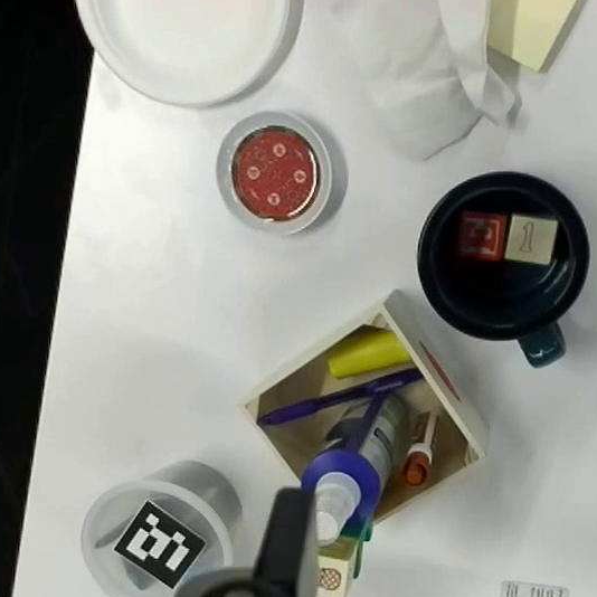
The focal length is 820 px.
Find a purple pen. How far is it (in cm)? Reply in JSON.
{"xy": [395, 380], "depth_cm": 60.4}
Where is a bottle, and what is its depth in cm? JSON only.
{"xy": [350, 466], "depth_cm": 50.5}
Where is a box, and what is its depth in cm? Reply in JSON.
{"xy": [301, 380], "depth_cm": 62.9}
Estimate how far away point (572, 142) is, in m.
0.555
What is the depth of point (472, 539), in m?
0.661
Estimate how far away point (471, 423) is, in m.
0.589
